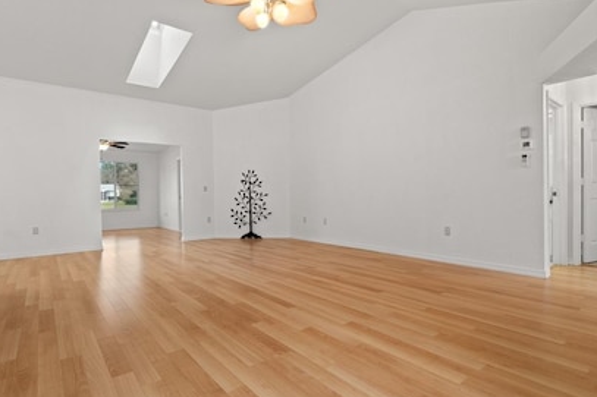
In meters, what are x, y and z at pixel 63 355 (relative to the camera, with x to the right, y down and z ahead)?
(-1.47, 0.98, 2.09)

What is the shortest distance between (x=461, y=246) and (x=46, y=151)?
676 cm

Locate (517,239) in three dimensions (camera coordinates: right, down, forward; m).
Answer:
(2.57, 0.49, 4.03)

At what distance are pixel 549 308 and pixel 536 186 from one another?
5.28 feet

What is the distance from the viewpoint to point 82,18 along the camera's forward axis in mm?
4242

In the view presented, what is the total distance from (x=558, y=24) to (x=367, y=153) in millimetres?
2832

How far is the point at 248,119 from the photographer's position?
7.64 m

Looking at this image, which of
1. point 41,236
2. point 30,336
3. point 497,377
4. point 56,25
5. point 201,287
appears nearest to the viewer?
point 497,377

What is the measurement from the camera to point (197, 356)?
205 centimetres

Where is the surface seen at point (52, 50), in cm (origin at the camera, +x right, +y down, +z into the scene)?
(-354, -212, 485)

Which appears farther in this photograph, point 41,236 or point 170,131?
point 170,131

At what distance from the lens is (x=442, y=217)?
4.70m

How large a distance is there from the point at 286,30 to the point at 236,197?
12.5 ft

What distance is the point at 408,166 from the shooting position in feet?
16.7

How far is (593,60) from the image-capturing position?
3151mm

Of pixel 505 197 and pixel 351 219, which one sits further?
pixel 351 219

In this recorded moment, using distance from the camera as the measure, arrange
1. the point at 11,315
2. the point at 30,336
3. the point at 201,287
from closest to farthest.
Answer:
the point at 30,336 < the point at 11,315 < the point at 201,287

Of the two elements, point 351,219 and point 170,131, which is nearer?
point 351,219

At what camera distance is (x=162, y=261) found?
5.07m

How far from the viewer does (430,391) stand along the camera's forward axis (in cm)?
166

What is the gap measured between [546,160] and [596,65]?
103cm

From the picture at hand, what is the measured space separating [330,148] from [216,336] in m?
4.66

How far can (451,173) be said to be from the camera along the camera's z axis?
4602 millimetres
